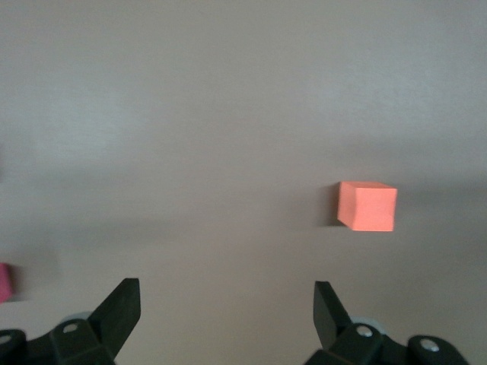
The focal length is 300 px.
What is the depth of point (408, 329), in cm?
51.2
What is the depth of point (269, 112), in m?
0.441
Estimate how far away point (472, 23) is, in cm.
42.8
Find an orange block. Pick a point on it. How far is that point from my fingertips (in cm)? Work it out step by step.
Where the fingertips would meet: pixel (227, 297), depth ~ 16.4 cm
Orange block: pixel (367, 201), depth ~ 40.6 cm
Ahead = object depth - fingertip depth = 40.6 - 16.4 = 24.2 cm
Right of the fingertips ~ 17.9 cm
Down from the fingertips ~ -4.0 cm
Straight-line distance = sqrt(ahead**2 + right**2 + down**2) = sqrt(24.2**2 + 17.9**2 + (-4.0)**2) = 30.4 cm
